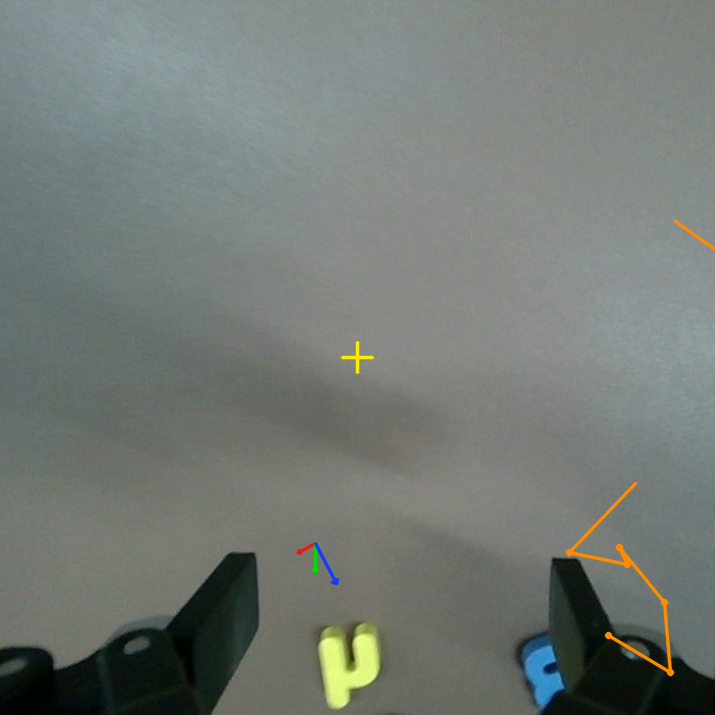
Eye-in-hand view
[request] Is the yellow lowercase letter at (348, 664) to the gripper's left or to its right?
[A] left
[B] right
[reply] A
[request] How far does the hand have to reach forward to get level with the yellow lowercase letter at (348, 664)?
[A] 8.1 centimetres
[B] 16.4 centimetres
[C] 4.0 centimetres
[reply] A
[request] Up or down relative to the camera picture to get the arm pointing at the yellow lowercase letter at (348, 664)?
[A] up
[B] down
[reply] B
